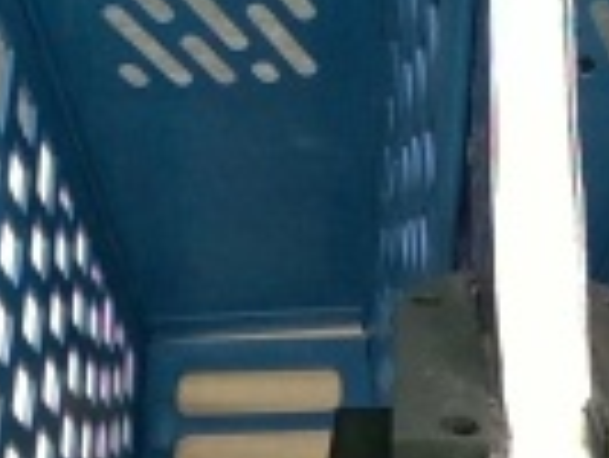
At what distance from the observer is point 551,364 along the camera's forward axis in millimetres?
84

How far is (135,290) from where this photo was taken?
34.5 centimetres

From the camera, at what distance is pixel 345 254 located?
33.3 cm

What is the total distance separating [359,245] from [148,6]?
0.384 feet

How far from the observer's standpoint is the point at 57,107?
0.846 feet

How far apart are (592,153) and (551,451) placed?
216mm

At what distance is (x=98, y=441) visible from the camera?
0.921 ft

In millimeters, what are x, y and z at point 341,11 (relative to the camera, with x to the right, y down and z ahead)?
(10, -51, 241)

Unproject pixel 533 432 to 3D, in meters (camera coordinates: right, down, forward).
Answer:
(0.020, 0.017, 0.082)

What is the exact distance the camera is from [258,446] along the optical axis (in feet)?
1.139

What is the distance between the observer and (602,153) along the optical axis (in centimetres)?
28.2

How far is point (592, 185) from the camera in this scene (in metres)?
0.294

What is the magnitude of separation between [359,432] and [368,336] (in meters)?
0.267

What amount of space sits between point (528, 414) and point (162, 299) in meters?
0.279

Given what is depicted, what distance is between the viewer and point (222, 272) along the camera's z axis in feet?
1.115

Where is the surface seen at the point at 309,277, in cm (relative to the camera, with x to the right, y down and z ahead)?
(0.3, 1.7, 34.4)

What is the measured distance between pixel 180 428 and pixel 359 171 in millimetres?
120
